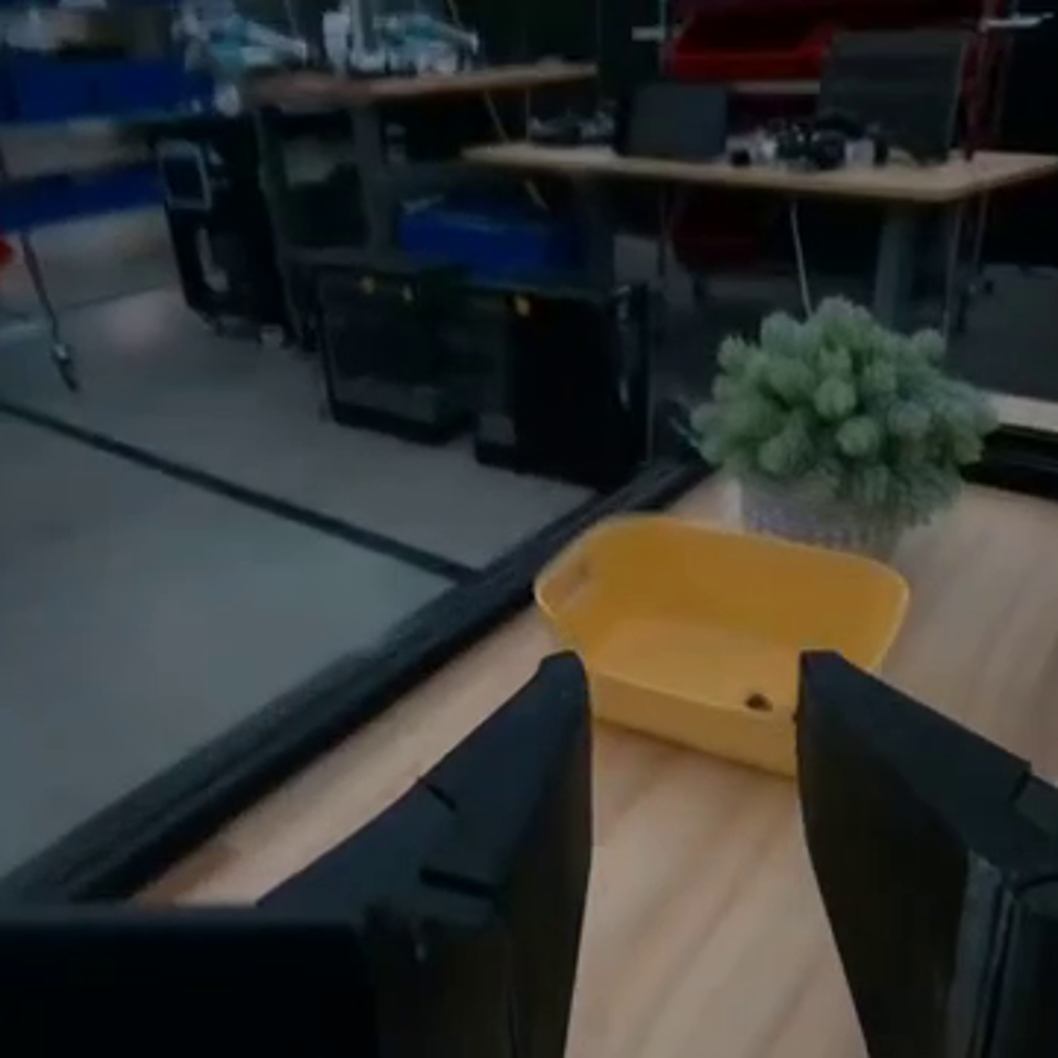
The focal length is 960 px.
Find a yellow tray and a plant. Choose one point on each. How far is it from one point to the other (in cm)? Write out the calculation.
Yellow tray: at (686, 603), depth ≈ 49.3 cm
Plant: at (836, 421), depth ≈ 47.6 cm
Gap across the image ≈ 11.8 cm
Depth gap = 49.3 − 47.6 = 1.7 cm
Distance = √(gap across the image² + depth gap²) = √(11.8² + 1.7²) = 11.9 cm
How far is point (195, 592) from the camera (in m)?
2.214
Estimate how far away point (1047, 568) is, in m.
0.542
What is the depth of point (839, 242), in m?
2.928
